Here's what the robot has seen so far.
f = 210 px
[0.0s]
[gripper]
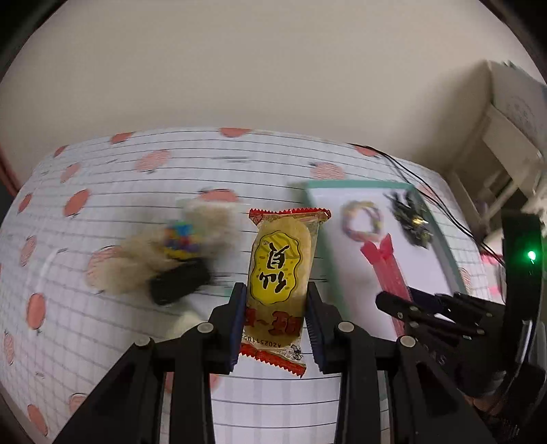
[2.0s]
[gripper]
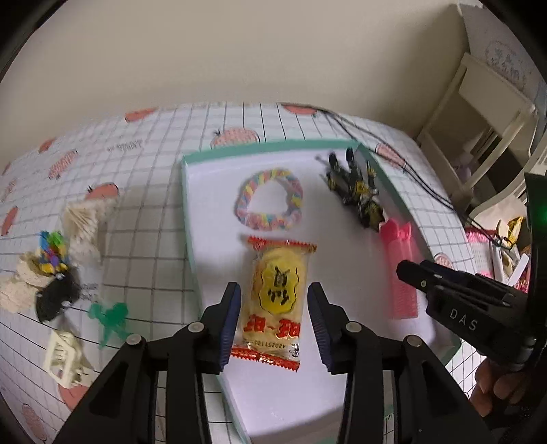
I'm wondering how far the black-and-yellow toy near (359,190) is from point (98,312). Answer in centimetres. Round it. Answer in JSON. {"answer_cm": 29}
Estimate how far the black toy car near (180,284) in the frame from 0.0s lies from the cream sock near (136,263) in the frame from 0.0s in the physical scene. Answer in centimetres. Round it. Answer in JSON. {"answer_cm": 5}
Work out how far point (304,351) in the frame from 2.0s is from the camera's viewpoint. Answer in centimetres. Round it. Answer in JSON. {"answer_cm": 15}
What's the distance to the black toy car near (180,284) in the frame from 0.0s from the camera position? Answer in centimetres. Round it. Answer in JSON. {"answer_cm": 20}
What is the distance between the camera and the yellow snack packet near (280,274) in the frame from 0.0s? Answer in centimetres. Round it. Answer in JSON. {"answer_cm": 11}
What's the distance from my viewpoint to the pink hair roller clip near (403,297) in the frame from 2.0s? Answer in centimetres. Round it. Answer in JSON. {"answer_cm": 17}
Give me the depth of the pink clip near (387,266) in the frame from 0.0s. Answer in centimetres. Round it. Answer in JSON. {"answer_cm": 18}
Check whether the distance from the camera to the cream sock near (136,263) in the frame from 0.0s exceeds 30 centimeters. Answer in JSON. {"answer": false}
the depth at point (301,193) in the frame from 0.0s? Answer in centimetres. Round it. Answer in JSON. {"answer_cm": 32}
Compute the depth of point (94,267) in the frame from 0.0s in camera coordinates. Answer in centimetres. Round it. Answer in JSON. {"answer_cm": 21}
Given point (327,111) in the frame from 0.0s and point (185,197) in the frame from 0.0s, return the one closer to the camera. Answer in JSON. {"answer": "point (185,197) in the frame from 0.0s"}
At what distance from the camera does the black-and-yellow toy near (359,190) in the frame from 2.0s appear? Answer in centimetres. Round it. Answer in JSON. {"answer_cm": 21}
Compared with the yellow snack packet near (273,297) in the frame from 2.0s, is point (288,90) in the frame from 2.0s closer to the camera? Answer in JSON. {"answer": false}
